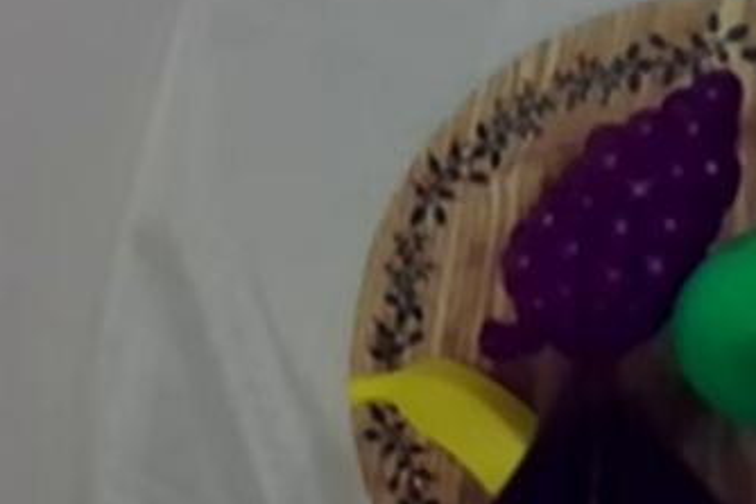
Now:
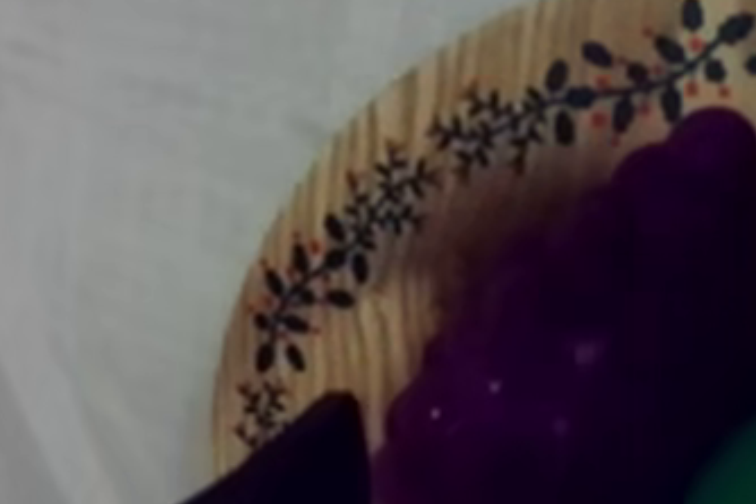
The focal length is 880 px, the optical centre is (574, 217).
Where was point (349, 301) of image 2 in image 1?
[485, 180]
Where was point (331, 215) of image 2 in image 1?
[481, 124]
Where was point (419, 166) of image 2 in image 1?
[543, 97]
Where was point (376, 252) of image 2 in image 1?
[508, 149]
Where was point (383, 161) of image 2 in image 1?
[520, 92]
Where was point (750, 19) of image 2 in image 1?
[746, 28]
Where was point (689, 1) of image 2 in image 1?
[712, 15]
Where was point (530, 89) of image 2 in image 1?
[617, 57]
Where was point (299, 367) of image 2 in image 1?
[441, 222]
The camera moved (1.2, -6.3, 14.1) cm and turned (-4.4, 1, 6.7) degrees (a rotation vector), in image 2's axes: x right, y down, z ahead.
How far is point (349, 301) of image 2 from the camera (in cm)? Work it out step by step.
Same point in image 1: (485, 180)
Lens distortion: small
Without the rotation = (485, 180) rotated by (4.4, -1, -6.7) degrees = (461, 124)
Shift in y = 124 − 301 = -177 px
Pixels from centre = 124 − 217 = -93 px
Depth = (focal length × move down − pixels from centre × move ahead) / shift = (880 × (-6.3) − (-93) × 14.1) / (-177) = (-5544 − (-1311.3)) / (-177) = -4232.7 / (-177) = 23.9 cm
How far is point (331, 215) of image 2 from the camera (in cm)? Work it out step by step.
Same point in image 1: (481, 124)
Lens distortion: small
Without the rotation = (481, 124) rotated by (4.4, -1, -6.7) degrees = (450, 67)
Shift in y = 67 − 215 = -148 px
Pixels from centre = 67 − 217 = -150 px
Depth = (focal length × move down − pixels from centre × move ahead) / shift = (880 × (-6.3) − (-150) × 14.1) / (-148) = (-5544 − (-2115)) / (-148) = -3429 / (-148) = 23.2 cm
